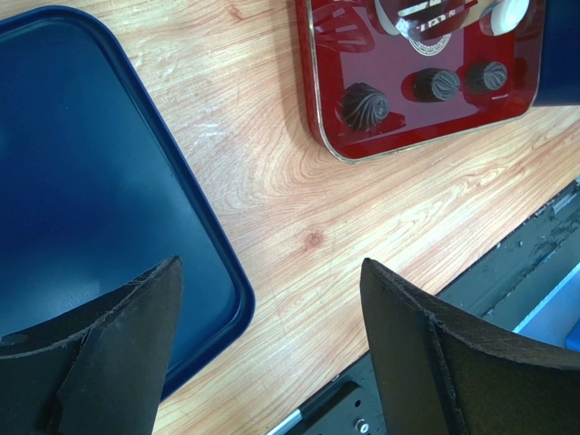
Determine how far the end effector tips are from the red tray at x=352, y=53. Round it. Roughly 16 cm
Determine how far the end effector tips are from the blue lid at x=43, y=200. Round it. Roughly 11 cm
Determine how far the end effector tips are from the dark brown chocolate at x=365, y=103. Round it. Roughly 14 cm
